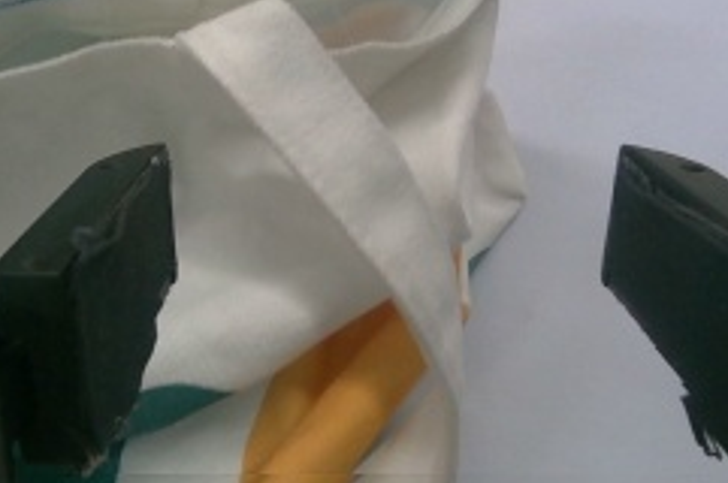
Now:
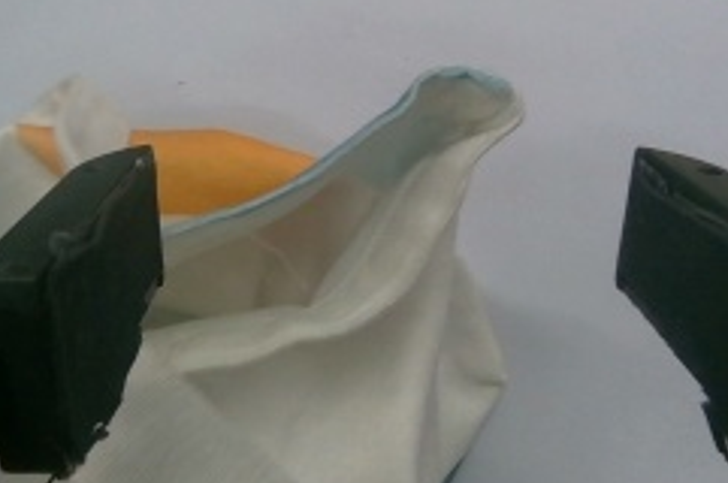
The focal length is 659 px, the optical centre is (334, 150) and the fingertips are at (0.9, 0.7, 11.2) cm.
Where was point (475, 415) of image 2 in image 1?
[500, 218]
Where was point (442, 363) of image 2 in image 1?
[470, 179]
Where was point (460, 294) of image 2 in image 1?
[489, 119]
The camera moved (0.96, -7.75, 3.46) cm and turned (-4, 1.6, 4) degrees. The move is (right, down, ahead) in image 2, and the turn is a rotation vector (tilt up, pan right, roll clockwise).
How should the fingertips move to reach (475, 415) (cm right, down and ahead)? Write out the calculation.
Same point in image 1: (500, 218)
Lens distortion: small
With the camera's turn undone = (500, 218) rotated by (4, -1.6, -4) degrees = (483, 161)
Disparity in y = 161 - 415 = -254 px
Pixels from centre = 161 - 150 = 11 px
Depth = (focal length × move down - pixels from centre × move ahead) / disparity = (659 × (-7.75) - 11 × 3.46) / (-254) = (-5107.25 - 38.06) / (-254) = -5145.31 / (-254) = 20.3 cm
Right of the camera = (x - centre x) × depth / focal length = (475 - 334) × 20.3 / 659 = 4.3 cm
Down from the camera = (y - centre y) × depth / focal length = (415 - 150) × 20.3 / 659 = 8.2 cm
Offset = (right, down, depth) - fingertips = (4.3, 8.2, 20.3) - (0.9, 0.7, 11.2) = (3.4, 7.5, 9.1) cm
Between the fingers? no
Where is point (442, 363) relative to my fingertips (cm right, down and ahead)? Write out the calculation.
Same point in image 1: (470, 179)
Lens distortion: small
With the camera's turn undone = (470, 179) rotated by (4, -1.6, -4) degrees = (451, 124)
Disparity in y = 124 - 363 = -239 px
Pixels from centre = 124 - 150 = -26 px
Depth = (focal length × move down - pixels from centre × move ahead) / disparity = (659 × (-7.75) - (-26) × 3.46) / (-239) = (-5107.25 - (-89.96)) / (-239) = -5017.29 / (-239) = 21.0 cm
Right of the camera = (x - centre x) × depth / focal length = (442 - 334) × 21.0 / 659 = 3.4 cm
Down from the camera = (y - centre y) × depth / focal length = (363 - 150) × 21.0 / 659 = 6.8 cm
Offset = (right, down, depth) - fingertips = (3.4, 6.8, 21.0) - (0.9, 0.7, 11.2) = (2.5, 6.1, 9.8) cm
Between the fingers? no
